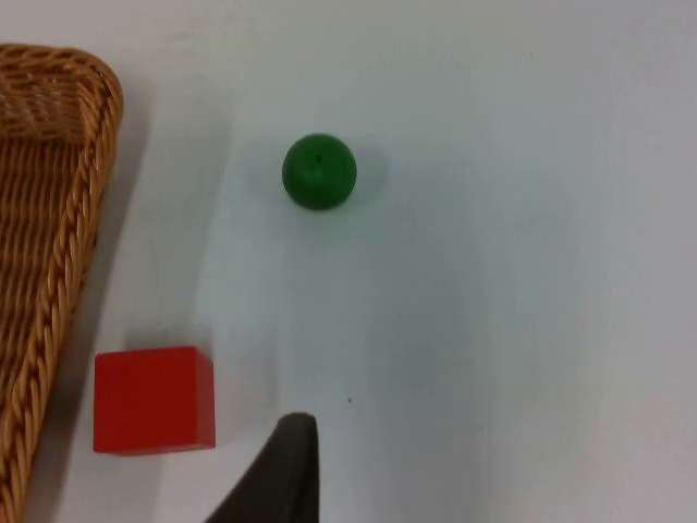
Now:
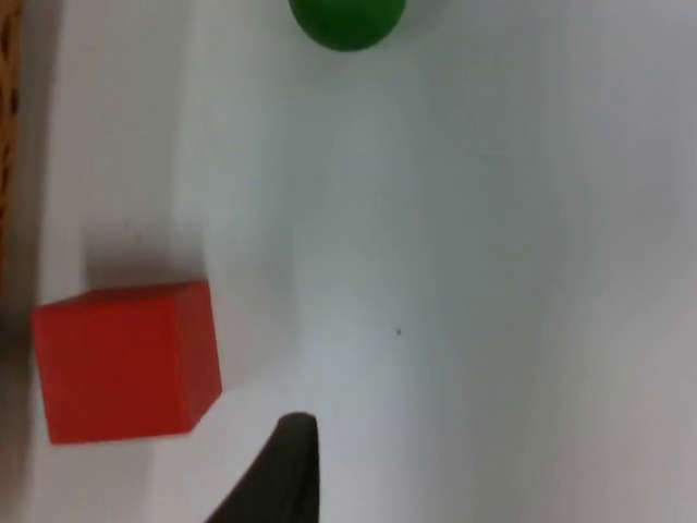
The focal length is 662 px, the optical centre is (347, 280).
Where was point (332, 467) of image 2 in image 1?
hidden
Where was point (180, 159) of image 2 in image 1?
[202, 279]
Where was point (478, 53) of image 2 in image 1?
[404, 219]
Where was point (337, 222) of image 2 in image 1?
[309, 322]
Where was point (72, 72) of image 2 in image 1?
[135, 223]
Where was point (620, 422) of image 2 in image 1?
[517, 470]
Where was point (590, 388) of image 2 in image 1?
[493, 443]
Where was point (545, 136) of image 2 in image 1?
[449, 269]
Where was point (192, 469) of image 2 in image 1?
[186, 509]
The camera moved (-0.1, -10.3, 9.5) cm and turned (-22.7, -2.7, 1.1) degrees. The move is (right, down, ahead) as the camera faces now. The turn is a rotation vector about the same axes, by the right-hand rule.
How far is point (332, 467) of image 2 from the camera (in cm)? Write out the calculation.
In image 1: hidden, so can't triangulate
Estimated depth: about 27.9 cm
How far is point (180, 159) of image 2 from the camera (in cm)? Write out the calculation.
In image 1: (202, 279)
Lens distortion: small
Without the rotation = (202, 279) rotated by (22.7, 2.7, -1.1) degrees = (221, 6)
Disparity in y = 6 - 159 = -153 px
Pixels from centre = 6 - 280 = -274 px
Depth = (focal length * move down - pixels from centre * move ahead) / disparity = (662 * (-10.3) - (-274) * 9.5) / (-153) = (-6818.6 - (-2603)) / (-153) = -4215.6 / (-153) = 27.6 cm
